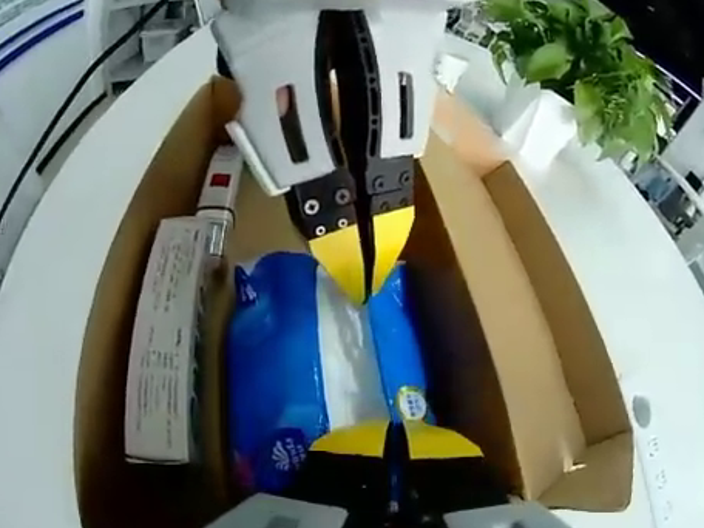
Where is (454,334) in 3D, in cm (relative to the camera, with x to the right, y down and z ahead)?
(4.6, 3.2, 14.0)

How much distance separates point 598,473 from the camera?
0.314ft

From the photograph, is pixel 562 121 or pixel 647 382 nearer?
pixel 647 382

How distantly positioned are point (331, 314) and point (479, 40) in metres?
5.871

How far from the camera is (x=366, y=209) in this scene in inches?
5.02

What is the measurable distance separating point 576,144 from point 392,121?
0.836m

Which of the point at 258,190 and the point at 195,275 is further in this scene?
the point at 258,190

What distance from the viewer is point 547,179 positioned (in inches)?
17.44

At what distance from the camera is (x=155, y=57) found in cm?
169.3

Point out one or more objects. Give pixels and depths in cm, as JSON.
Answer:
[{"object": "white carton", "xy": [169, 341], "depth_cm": 11.5}, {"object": "blue soft pack", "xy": [292, 388], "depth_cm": 12.2}]

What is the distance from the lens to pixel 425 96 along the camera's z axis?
0.112 meters

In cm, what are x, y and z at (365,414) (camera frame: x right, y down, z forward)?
(0.4, 6.2, 12.4)

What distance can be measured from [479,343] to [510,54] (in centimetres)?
50.3

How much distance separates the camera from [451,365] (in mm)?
137

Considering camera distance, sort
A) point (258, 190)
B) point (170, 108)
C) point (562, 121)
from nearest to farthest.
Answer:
point (258, 190) → point (170, 108) → point (562, 121)

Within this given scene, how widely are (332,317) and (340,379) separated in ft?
0.096

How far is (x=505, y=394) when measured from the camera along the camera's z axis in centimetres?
10.9

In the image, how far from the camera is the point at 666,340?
29.1 cm
